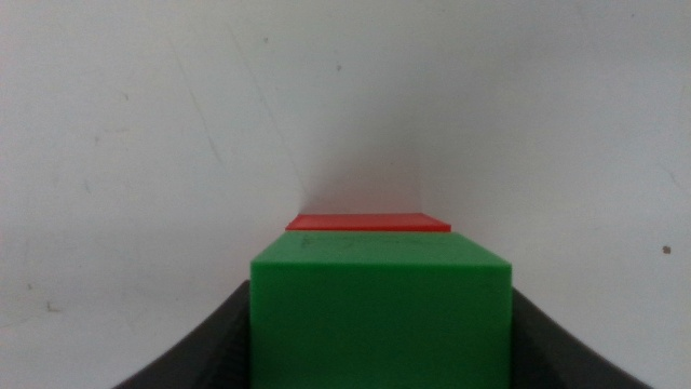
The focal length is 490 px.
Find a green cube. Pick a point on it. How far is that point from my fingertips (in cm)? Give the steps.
Where the fingertips would meet: pixel (368, 328), depth ≈ 11.9 cm
Green cube: pixel (380, 306), depth ≈ 8.9 cm
Ahead = object depth − fingertip depth = 8.9 − 11.9 = -3.0 cm
Right of the fingertips ≈ 0.0 cm
Down from the fingertips ≈ -1.2 cm
Straight-line distance = √(ahead² + right² + down²) = √((-3.0)² + 0.0² + (-1.2)²) = 3.2 cm
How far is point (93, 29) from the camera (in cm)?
18.2
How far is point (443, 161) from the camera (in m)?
0.189
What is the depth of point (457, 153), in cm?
18.9
